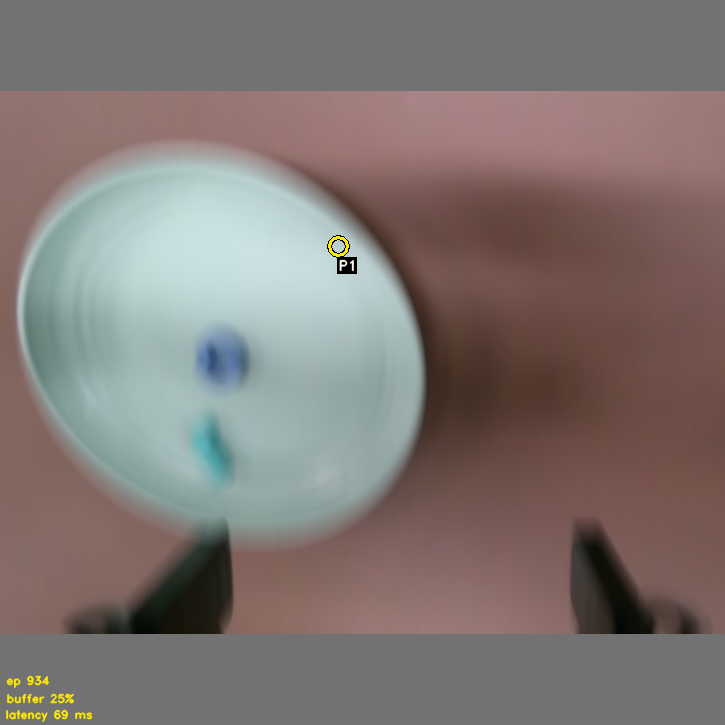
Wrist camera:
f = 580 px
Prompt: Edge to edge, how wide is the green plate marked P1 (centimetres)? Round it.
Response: 20 centimeters.

